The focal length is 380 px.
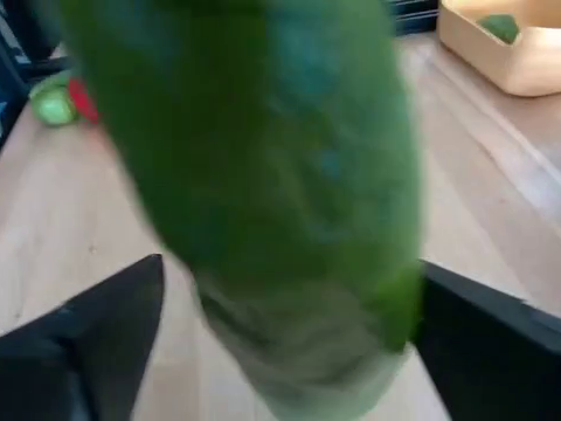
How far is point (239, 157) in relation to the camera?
61 mm

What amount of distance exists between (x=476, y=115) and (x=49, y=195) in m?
0.443

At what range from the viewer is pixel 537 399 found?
6.7 cm

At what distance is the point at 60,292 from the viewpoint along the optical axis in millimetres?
284

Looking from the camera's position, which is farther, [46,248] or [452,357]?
[46,248]

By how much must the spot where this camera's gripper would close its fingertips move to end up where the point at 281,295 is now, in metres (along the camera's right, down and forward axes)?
(-0.001, -0.002, -0.036)

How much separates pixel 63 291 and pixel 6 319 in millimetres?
45

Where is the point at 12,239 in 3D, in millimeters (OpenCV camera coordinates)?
(-248, 27, 326)

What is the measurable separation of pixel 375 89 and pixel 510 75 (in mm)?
423

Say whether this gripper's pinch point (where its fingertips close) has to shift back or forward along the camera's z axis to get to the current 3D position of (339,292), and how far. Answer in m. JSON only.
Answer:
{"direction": "back", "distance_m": 0.032}

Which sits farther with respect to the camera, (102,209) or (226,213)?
(102,209)

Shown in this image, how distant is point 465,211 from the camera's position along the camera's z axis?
1.038 feet

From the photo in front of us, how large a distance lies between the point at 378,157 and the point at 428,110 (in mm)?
384

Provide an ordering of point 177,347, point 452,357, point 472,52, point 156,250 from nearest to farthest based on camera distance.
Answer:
point 452,357, point 177,347, point 156,250, point 472,52

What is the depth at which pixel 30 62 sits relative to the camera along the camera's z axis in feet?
1.682

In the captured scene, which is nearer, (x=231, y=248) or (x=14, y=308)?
(x=231, y=248)

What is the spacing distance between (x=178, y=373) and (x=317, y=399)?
162 millimetres

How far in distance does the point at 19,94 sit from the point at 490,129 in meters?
0.587

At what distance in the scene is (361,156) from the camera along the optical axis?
0.223 feet

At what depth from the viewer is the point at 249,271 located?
0.232 ft

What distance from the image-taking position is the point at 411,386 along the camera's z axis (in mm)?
226

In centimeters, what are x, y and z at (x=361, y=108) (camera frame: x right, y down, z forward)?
(1.3, -1.7, 6.4)

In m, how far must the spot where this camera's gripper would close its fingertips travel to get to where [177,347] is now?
0.171

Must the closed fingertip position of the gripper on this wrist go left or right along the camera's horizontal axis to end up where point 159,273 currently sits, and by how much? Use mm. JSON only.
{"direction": "left", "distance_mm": 32}

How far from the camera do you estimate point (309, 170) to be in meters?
0.065

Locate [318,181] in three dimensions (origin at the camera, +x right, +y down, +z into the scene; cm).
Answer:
(0.6, -0.5, 6.6)

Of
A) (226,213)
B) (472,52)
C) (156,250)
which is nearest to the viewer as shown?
(226,213)
